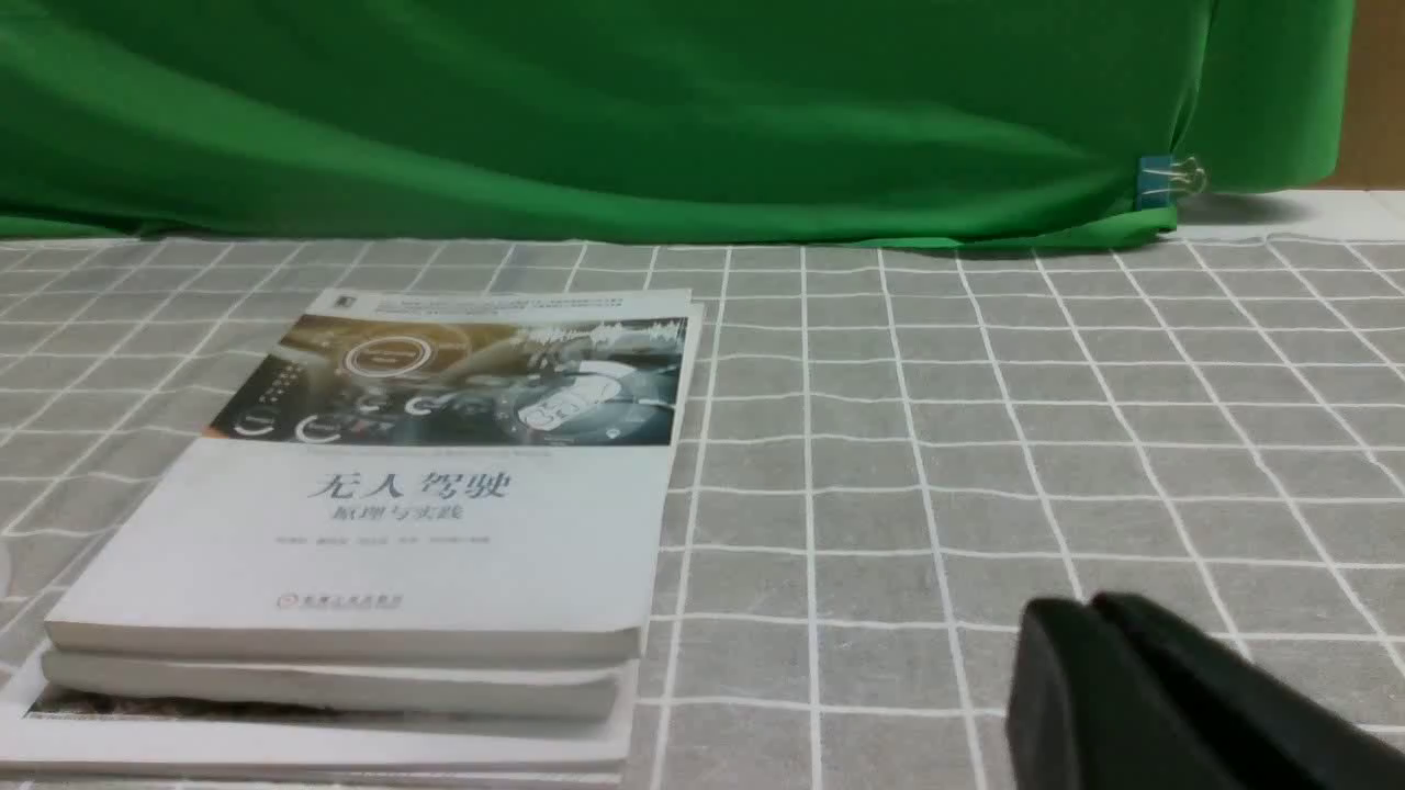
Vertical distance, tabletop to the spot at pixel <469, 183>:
0.036 m.
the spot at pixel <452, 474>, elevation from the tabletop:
0.034 m.
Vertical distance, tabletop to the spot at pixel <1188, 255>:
0.000 m.
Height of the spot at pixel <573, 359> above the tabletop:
0.034 m.
